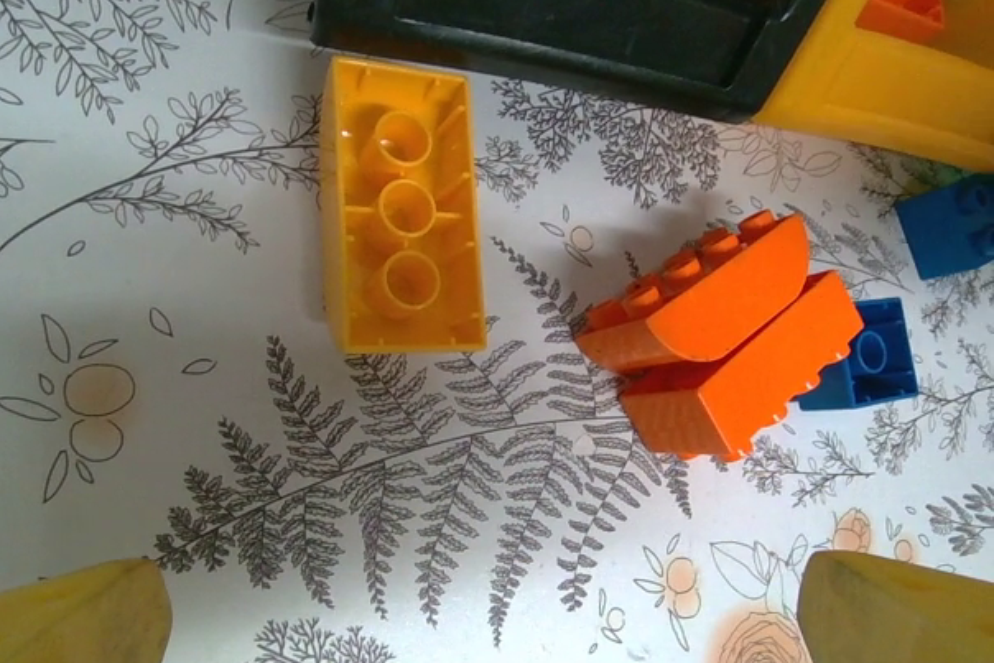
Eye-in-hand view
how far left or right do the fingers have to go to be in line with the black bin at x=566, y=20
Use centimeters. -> I'd say 1.9 centimeters right.
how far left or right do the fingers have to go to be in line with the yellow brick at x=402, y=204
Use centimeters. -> I'd say 1.8 centimeters left.
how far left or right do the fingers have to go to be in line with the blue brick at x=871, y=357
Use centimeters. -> I'd say 12.2 centimeters right.
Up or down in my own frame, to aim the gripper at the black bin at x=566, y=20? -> Move up.
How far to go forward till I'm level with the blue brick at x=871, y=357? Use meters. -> Roughly 0.108 meters ahead of the tips.
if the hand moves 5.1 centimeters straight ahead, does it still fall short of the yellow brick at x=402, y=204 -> yes
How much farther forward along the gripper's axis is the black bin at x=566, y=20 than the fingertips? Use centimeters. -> Something like 9.2 centimeters.
